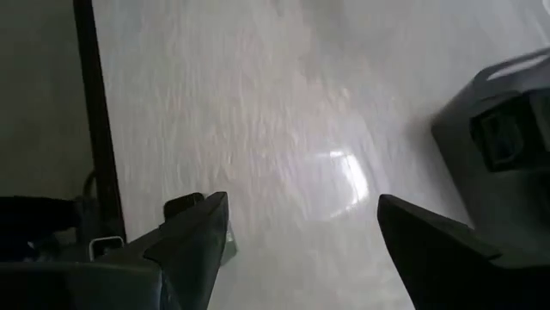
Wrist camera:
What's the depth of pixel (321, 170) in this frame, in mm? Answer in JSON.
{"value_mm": 291}
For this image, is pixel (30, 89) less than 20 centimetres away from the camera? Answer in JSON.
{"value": false}
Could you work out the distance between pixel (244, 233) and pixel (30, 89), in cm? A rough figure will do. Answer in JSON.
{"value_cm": 30}
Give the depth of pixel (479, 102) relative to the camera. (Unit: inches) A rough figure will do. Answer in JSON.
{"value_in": 10}
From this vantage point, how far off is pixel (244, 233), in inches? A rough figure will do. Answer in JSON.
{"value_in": 11}
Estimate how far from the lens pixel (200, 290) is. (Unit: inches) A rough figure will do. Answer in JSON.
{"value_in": 3}
